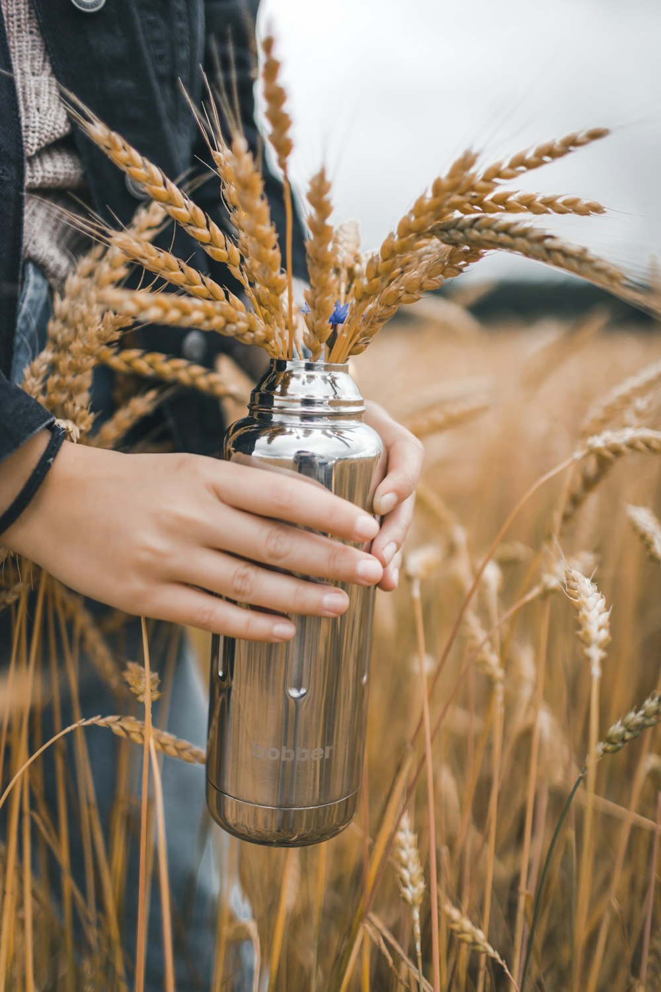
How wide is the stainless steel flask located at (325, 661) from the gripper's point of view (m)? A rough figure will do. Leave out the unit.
0.08

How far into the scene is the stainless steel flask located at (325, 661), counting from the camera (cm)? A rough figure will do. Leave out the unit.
43

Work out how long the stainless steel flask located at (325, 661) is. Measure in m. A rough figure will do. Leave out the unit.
0.23

